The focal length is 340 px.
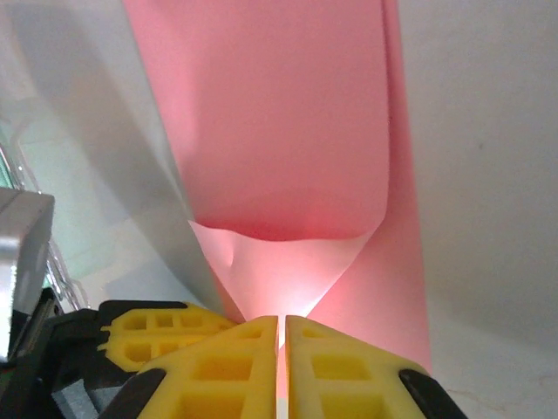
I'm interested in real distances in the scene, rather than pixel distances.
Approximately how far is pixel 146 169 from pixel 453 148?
145mm

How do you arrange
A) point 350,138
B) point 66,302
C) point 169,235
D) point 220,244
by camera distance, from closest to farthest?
point 350,138, point 220,244, point 169,235, point 66,302

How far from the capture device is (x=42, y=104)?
0.800 ft

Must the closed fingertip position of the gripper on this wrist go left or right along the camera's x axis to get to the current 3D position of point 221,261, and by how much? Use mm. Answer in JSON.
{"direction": "left", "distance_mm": 26}

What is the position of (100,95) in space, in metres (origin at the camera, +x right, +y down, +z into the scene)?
(-0.094, -0.060, 0.180)

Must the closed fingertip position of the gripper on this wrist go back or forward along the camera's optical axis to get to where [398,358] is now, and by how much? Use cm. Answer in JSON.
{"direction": "back", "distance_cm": 2.5}

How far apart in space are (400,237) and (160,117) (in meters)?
0.112

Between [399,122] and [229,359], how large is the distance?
67 mm

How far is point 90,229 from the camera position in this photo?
27.3cm

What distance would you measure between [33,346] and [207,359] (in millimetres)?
104

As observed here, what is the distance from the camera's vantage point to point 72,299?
0.401 m

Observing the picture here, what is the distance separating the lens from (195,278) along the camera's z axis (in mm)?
181

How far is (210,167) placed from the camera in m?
0.138

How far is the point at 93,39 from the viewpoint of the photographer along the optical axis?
6.48 inches

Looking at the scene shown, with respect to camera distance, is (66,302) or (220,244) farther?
(66,302)

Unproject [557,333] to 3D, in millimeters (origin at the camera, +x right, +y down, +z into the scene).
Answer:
(63, 28, 76)

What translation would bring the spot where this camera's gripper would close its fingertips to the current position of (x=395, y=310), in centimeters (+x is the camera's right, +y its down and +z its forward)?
(3.4, -0.3, 0.9)

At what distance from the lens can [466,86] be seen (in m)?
0.071

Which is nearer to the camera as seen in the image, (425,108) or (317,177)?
(425,108)

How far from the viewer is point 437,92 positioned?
0.246 ft

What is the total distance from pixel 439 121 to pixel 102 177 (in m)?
0.204

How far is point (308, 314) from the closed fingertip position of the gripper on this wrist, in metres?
0.038

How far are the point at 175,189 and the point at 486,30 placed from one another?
134 millimetres

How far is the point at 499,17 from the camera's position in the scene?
6.4 cm

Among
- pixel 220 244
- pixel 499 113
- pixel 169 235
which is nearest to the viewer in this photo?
pixel 499 113

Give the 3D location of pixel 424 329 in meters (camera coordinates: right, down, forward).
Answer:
(0.043, 0.035, 0.099)

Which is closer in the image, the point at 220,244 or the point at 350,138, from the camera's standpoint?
the point at 350,138
